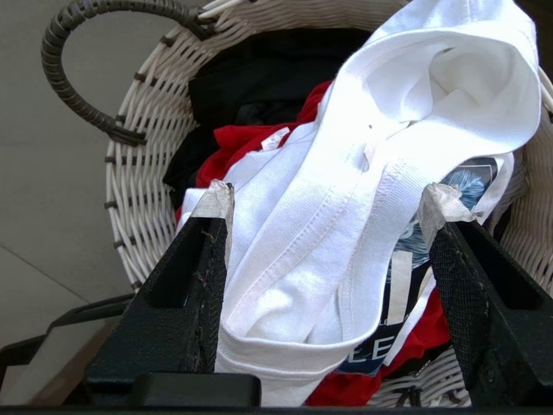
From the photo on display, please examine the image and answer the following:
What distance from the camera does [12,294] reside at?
0.92 meters

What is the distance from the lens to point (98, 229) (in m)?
0.78

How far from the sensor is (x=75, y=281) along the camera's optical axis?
2.752ft

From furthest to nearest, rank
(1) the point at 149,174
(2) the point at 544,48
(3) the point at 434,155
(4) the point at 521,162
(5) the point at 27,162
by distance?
(5) the point at 27,162, (2) the point at 544,48, (1) the point at 149,174, (4) the point at 521,162, (3) the point at 434,155

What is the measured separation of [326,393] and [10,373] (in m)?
0.60

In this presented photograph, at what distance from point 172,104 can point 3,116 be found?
25.29 inches

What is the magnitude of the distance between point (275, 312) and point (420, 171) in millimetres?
83

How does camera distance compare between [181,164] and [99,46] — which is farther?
[99,46]

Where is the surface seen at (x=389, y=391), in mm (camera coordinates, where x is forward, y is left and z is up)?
(320, -99, -161)

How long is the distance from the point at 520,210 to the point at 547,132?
2.93 inches

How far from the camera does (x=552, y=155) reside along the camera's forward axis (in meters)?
0.23

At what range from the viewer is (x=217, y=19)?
0.28 meters

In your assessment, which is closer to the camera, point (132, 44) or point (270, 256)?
point (270, 256)

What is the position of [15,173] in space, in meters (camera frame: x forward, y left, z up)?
(0.812, 0.544, 0.071)

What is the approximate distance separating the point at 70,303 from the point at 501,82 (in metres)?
0.93

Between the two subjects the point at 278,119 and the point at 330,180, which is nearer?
the point at 330,180

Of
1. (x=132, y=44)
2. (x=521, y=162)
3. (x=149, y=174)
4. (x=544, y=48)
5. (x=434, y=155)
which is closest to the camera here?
(x=434, y=155)

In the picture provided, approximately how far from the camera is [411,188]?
0.485ft

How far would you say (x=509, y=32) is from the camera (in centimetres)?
15.1

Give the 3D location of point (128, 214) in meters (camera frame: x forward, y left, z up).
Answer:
(0.357, 0.137, -0.007)

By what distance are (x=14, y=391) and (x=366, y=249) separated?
62.6 centimetres

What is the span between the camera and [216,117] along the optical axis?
323 millimetres

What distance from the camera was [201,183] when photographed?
1.052ft
